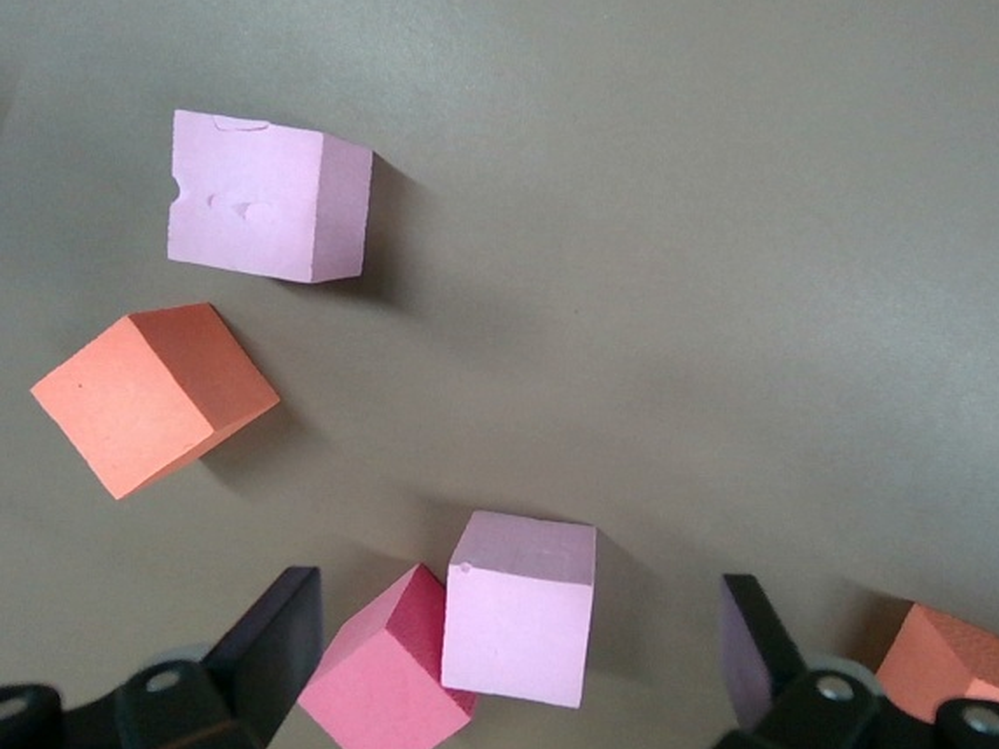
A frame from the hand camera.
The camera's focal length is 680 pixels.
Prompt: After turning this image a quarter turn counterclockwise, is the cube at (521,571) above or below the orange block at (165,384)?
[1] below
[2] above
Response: [2] above

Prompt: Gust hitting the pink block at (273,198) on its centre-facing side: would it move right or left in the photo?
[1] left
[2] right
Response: [1] left

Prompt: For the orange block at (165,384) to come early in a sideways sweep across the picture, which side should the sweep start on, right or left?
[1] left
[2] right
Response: [1] left

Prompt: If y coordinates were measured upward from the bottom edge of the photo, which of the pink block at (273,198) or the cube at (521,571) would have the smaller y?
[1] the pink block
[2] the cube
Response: [2] the cube

